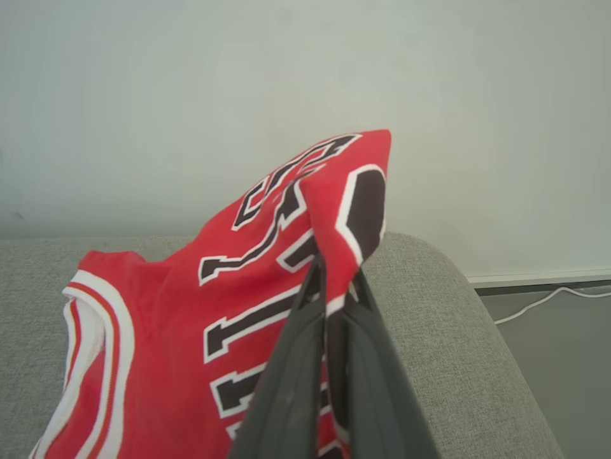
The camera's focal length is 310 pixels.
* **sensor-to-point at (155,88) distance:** 31.4 centimetres
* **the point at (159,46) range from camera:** 30.2 centimetres
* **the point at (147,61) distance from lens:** 30.7 centimetres
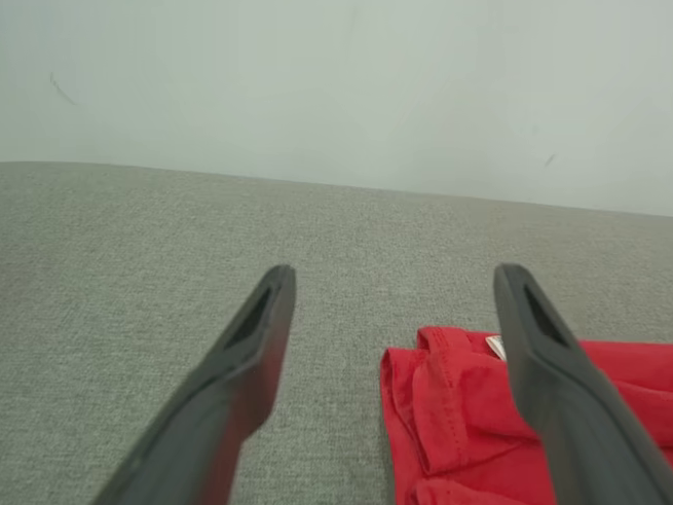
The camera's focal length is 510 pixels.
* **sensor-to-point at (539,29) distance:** 50.0 centimetres
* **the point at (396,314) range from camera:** 25.8 centimetres
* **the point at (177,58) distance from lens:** 51.7 centimetres
